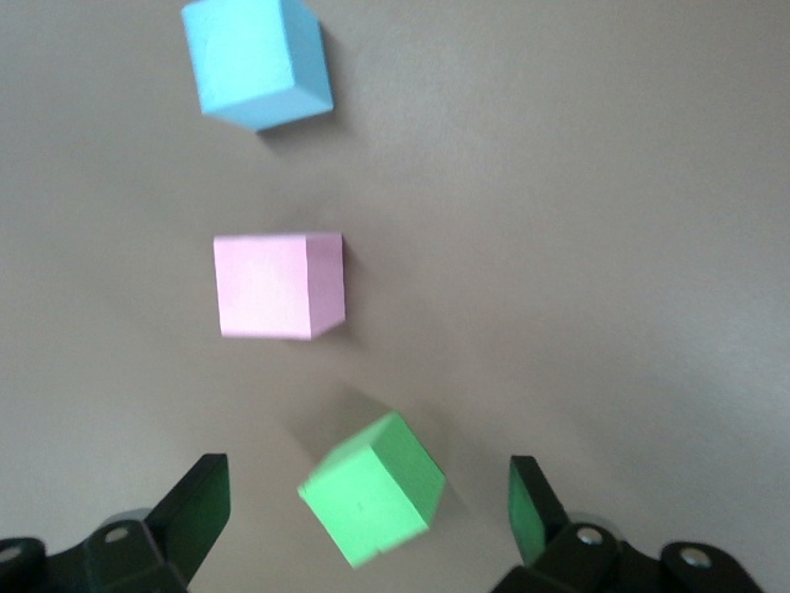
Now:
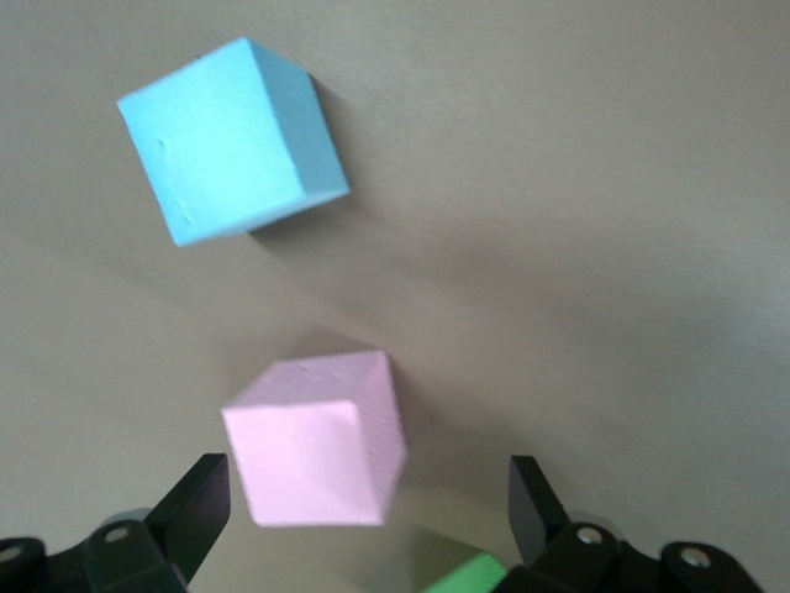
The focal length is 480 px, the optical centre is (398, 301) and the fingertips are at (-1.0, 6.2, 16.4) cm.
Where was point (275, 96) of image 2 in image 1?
[287, 22]
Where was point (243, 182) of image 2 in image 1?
[256, 71]
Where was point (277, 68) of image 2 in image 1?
[294, 7]
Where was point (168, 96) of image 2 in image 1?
[216, 9]
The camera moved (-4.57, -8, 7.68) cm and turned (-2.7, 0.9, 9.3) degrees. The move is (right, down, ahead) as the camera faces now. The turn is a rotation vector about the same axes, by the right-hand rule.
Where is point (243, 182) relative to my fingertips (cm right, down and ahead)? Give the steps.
Same point in image 1: (256, 71)
Lens distortion: small
Corrected for the turn = (256, 71) rotated by (2.7, -0.9, -9.3) degrees = (206, 69)
Parallax in y = 69 - 182 = -113 px
Pixels from centre = 69 - 301 = -232 px
Depth = (focal length * move down - pixels from centre * move ahead) / parallax = (480 * (-8) - (-232) * 7.68) / (-113) = (-3840 - (-1781.76)) / (-113) = -2058.24 / (-113) = 18.2 cm
Right of the camera = (x - centre x) * depth / focal length = (243 - 398) * 18.2 / 480 = -5.9 cm
Down from the camera = (y - centre y) * depth / focal length = (182 - 301) * 18.2 / 480 = -4.5 cm
Offset = (right, down, depth) - fingertips = (-5.9, -4.5, 18.2) - (-1.0, 6.2, 16.4) = (-4.9, -10.7, 1.8) cm
Between the fingers? no
